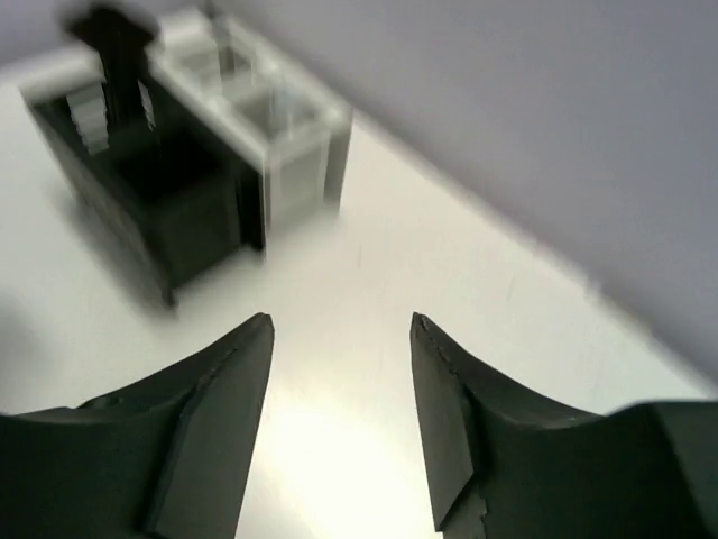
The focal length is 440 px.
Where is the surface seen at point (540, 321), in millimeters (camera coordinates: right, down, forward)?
(203, 51, 492)

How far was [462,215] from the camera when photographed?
573 millimetres

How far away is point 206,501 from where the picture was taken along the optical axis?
0.09 meters

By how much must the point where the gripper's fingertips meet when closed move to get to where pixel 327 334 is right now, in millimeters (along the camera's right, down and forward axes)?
(-27, 42, 298)

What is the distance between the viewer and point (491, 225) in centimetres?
56.7

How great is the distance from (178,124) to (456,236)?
1.097 ft

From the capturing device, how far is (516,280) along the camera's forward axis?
1.711 ft

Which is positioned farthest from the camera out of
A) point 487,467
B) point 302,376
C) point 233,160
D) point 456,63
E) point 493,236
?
point 493,236

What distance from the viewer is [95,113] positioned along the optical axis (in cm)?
41.5

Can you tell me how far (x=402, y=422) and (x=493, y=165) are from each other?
31.6cm

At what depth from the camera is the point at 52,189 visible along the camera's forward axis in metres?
0.50

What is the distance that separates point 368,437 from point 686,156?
0.37 m

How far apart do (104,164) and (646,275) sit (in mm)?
533

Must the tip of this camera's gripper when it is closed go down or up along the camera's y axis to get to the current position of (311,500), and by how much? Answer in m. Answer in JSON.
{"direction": "down", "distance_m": 0.168}

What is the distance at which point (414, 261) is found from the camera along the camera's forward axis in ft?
1.70

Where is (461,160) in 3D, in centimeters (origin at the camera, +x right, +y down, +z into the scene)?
(12.9, -14.6, 55.3)

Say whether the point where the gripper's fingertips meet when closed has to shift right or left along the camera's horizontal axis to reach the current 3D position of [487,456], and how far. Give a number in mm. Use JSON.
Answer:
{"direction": "right", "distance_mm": 25}

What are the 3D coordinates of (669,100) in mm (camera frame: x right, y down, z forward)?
(260, -148, 365)

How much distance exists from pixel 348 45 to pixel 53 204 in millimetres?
412

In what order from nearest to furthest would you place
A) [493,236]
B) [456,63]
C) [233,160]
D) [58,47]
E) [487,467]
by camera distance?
[487,467], [233,160], [456,63], [493,236], [58,47]

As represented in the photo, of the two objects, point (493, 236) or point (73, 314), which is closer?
point (73, 314)

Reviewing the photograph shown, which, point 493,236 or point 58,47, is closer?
point 493,236

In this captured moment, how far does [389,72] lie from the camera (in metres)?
0.56

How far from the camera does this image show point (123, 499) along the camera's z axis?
0.06m

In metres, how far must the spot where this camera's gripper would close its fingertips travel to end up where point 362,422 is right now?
0.28

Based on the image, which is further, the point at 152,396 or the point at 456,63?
the point at 456,63
